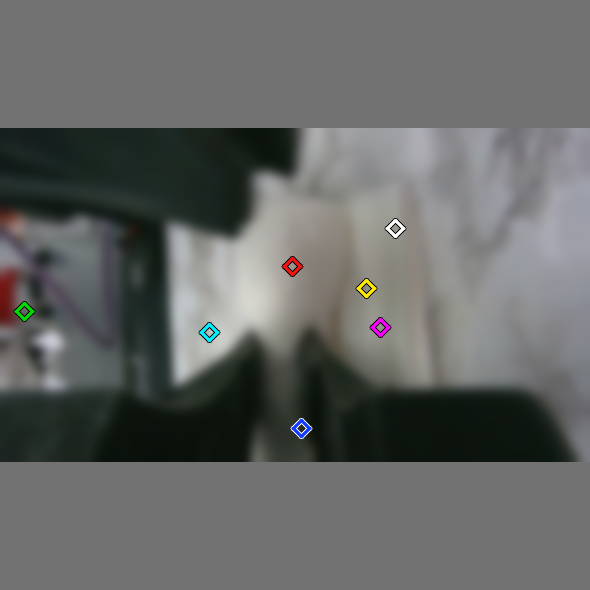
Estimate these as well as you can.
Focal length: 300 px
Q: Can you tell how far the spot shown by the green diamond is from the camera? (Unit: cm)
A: 72.0 centimetres
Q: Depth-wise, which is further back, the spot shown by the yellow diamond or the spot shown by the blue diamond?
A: the spot shown by the yellow diamond
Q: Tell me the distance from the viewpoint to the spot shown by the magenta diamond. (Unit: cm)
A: 14.2 centimetres
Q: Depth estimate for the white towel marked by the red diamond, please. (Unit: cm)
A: 13.6 centimetres
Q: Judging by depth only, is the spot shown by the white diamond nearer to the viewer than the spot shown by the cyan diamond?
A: yes
